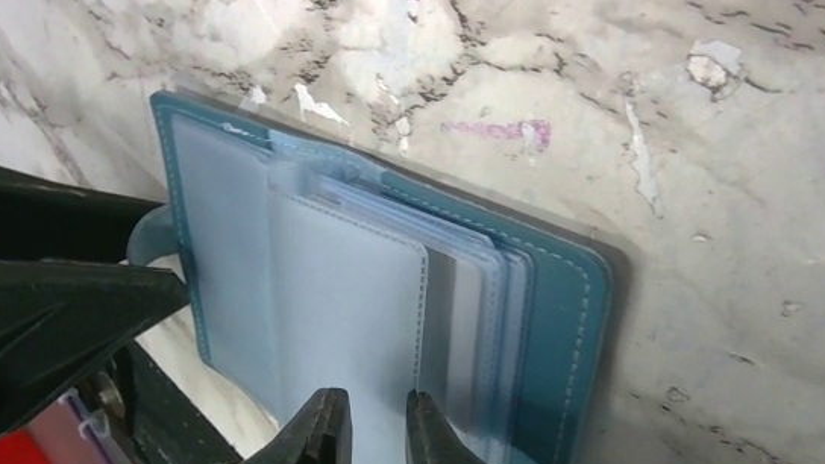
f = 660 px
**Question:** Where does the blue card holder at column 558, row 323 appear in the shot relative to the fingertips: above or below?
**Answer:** Above

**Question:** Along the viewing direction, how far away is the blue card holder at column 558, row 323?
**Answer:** 5.0 inches

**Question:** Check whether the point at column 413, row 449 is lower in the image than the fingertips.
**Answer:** Yes

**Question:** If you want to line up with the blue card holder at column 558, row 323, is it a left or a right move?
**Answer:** Right

